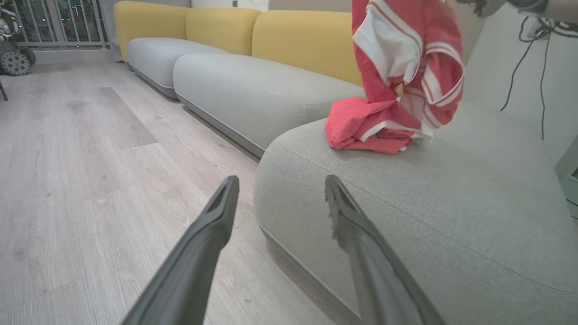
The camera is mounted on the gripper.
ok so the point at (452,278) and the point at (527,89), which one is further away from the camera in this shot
the point at (527,89)
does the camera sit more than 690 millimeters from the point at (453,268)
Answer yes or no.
no
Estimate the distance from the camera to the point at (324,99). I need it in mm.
approx. 820 millimeters
